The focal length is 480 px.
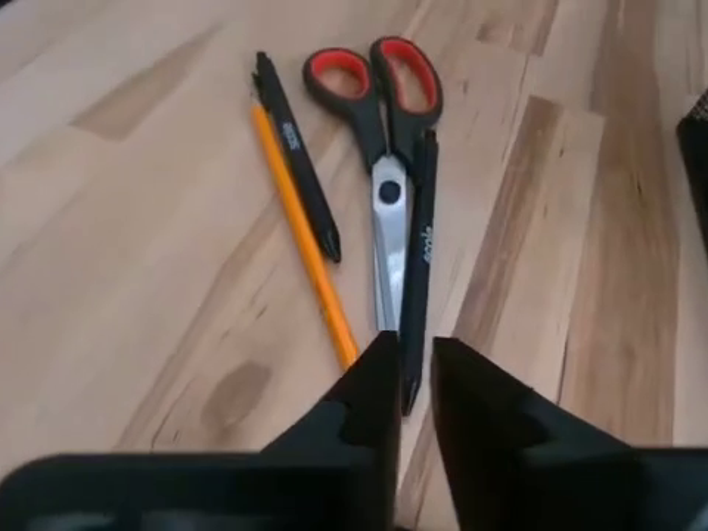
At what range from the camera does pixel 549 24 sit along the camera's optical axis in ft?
1.063

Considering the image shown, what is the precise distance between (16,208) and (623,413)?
26.4 cm

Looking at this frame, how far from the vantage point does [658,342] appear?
19.0 centimetres

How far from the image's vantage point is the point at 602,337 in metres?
0.191

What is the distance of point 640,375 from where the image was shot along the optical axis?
18.2 cm

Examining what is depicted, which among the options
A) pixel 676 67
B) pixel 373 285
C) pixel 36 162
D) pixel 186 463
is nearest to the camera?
pixel 186 463

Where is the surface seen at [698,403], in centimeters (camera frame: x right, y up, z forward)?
(13.2, -5.3, 17.7)

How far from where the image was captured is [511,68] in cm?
29.2

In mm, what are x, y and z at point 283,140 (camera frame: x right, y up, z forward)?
(-35, 62, 240)

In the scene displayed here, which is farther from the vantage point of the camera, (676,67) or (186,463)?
(676,67)

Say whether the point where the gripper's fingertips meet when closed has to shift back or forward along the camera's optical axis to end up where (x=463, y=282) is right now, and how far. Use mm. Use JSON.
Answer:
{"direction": "forward", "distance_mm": 94}

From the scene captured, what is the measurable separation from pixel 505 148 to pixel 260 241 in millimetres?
138

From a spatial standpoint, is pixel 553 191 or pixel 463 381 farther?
pixel 553 191

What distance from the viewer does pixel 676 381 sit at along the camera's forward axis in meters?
0.181

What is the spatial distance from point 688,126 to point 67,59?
1.148ft

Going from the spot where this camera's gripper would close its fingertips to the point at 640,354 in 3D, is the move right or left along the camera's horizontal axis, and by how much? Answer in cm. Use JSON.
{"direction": "right", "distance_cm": 10.1}

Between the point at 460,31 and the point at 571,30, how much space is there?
0.260 feet

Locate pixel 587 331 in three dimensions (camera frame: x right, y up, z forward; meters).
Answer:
(0.096, -0.027, 0.192)

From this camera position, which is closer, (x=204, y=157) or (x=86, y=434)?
(x=86, y=434)

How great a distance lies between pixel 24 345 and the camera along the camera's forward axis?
17.9 centimetres

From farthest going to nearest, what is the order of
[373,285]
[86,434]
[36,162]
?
[36,162], [373,285], [86,434]

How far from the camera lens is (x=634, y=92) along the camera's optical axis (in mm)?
286

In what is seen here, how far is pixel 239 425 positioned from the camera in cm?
16.6

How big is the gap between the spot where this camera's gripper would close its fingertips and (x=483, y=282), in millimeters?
103

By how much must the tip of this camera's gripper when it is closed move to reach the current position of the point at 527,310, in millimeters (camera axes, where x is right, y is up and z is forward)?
(57, 0, 88)

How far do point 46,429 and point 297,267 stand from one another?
10.4 centimetres

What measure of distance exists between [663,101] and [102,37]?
1.113 feet
